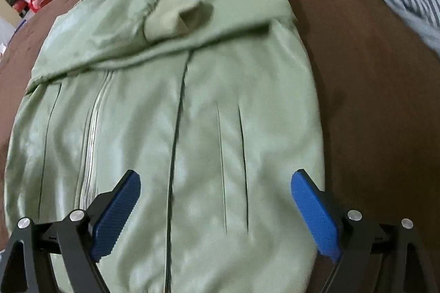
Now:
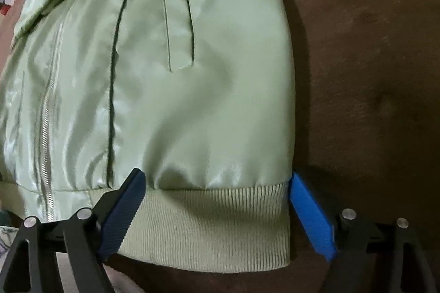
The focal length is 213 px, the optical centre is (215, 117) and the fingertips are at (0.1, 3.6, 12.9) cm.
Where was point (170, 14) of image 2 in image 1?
[226, 170]
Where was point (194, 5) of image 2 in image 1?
[250, 169]
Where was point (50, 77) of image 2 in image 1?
[84, 171]
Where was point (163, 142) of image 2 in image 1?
[217, 282]
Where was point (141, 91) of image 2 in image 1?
[199, 241]
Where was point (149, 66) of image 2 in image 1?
[207, 221]
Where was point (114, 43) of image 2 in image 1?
[170, 183]
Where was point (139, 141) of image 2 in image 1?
[196, 277]
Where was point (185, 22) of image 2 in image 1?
[241, 186]
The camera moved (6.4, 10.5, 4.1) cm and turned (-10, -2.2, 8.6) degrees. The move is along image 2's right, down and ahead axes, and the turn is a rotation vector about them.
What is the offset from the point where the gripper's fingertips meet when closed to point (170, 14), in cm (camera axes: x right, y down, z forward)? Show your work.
Match in image 1: (226, 170)
Lens distortion: too large to triangulate
Depth: about 16.1 cm
Right of the camera: about -3.8 cm
Down from the camera: about -8.7 cm
Offset = (right, down, depth) - fingertips = (-3.8, -8.7, 16.1) - (0.1, 3.6, 12.9) = (-3.9, -12.3, 3.2) cm
Between the fingers? no
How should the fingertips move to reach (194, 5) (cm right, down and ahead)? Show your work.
Match in image 1: (250, 169)
Lens distortion: too large to triangulate
Depth: about 15.5 cm
Right of the camera: about -1.7 cm
Down from the camera: about -9.0 cm
Offset = (right, down, depth) - fingertips = (-1.7, -9.0, 15.5) - (0.1, 3.6, 12.9) = (-1.8, -12.6, 2.6) cm
Between the fingers? no
